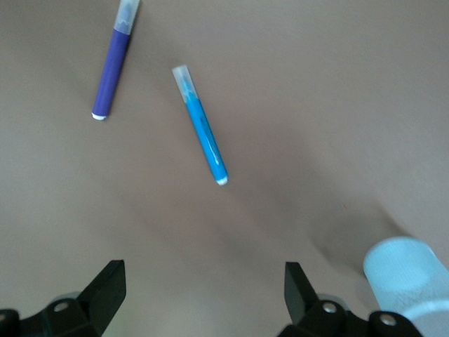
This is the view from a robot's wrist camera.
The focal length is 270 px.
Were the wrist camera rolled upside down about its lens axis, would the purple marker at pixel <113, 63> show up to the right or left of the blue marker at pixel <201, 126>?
Right

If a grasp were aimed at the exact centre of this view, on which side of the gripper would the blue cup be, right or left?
Right

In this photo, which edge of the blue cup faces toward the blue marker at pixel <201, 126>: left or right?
Left

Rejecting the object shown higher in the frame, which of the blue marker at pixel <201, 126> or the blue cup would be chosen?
The blue cup

